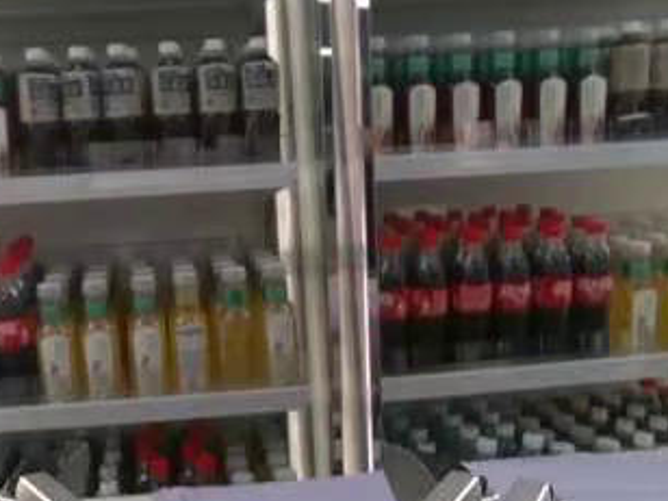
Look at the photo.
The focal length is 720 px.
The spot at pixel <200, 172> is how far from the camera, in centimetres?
From the viewpoint of this photo, the spot at pixel <200, 172> is 110.3 cm away.
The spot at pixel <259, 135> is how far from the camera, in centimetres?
From the viewpoint of this photo, the spot at pixel <259, 135> is 118.2 cm away.
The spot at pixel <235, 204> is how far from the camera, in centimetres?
From the viewpoint of this photo, the spot at pixel <235, 204> is 147.6 cm away.
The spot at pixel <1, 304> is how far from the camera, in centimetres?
From the viewpoint of this photo, the spot at pixel <1, 304> is 104.1 cm away.
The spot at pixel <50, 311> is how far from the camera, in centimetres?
From the viewpoint of this photo, the spot at pixel <50, 311> is 106.9 cm away.
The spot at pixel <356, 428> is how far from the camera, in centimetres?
From the viewpoint of this photo, the spot at pixel <356, 428> is 107.3 cm away.
